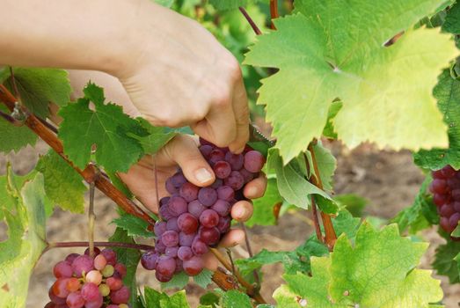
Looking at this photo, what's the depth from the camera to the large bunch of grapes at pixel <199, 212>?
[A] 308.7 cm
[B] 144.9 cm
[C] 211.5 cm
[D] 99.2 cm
D
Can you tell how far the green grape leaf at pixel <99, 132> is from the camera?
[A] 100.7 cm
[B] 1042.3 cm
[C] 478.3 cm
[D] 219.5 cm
A
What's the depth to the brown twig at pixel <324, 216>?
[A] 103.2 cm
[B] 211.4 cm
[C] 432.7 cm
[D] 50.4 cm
A
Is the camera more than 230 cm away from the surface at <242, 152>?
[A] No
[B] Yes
A
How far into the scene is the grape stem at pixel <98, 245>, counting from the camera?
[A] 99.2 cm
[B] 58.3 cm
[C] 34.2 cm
A
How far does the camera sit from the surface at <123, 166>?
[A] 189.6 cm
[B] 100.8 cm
B
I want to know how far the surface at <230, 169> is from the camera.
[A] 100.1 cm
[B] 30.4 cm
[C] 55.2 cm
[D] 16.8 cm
A
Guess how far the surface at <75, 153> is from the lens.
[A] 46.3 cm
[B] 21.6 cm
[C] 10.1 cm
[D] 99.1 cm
D
